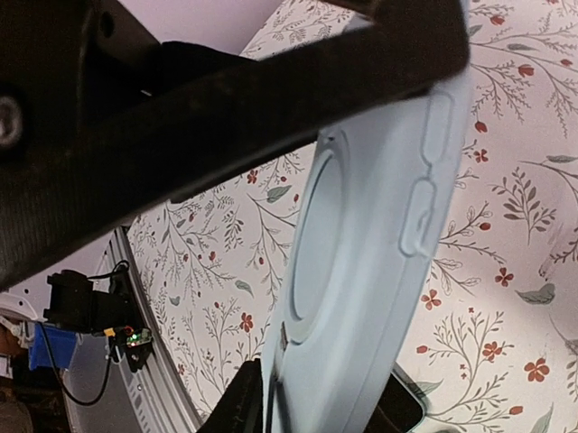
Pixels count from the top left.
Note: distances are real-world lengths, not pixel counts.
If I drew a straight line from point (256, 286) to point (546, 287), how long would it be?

0.251 m

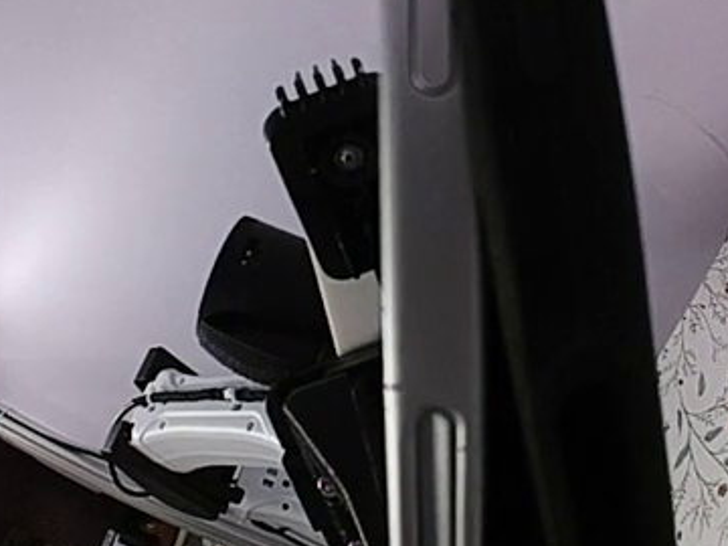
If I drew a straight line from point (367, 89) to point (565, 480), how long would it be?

0.127 m

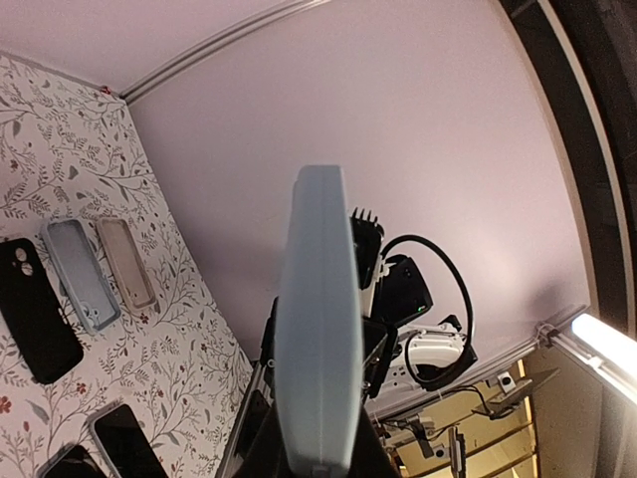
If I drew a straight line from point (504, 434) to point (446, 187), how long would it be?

4.929 m

